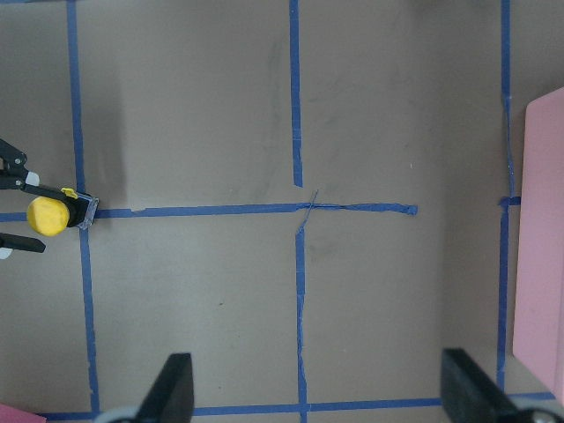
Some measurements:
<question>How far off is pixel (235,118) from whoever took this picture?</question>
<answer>45.2 cm</answer>
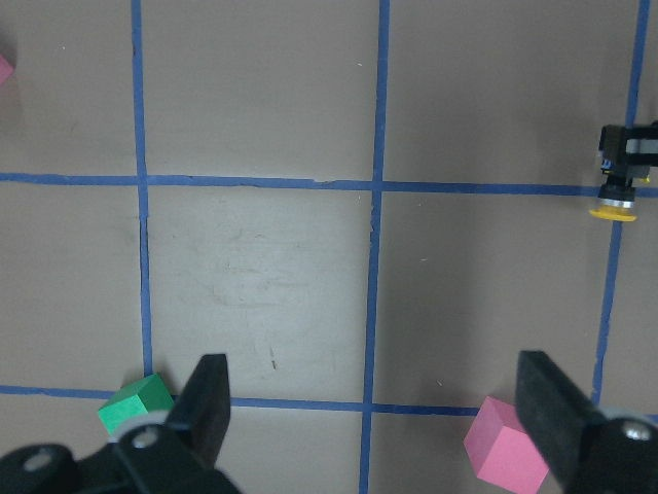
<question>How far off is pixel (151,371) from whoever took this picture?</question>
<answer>52.2 cm</answer>
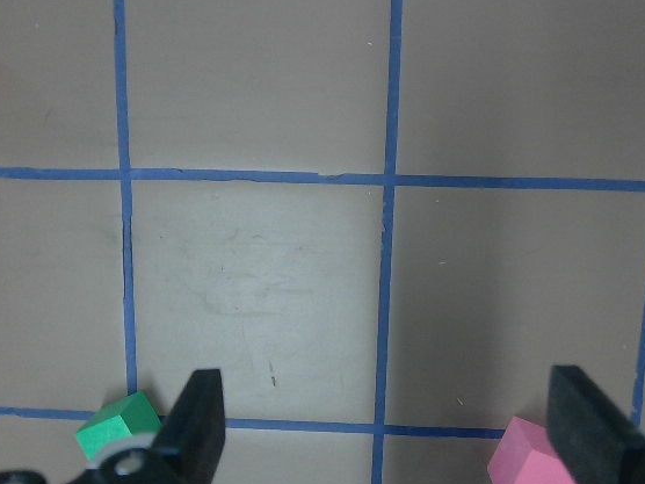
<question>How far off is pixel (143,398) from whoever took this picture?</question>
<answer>52.5 cm</answer>
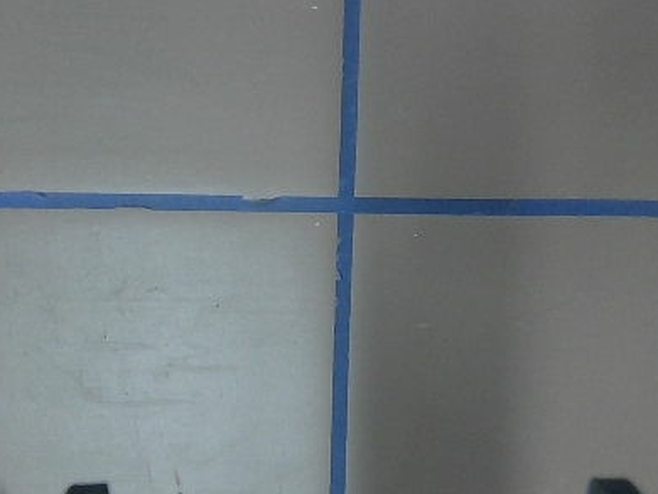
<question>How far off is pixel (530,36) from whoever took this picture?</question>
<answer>47.8 cm</answer>
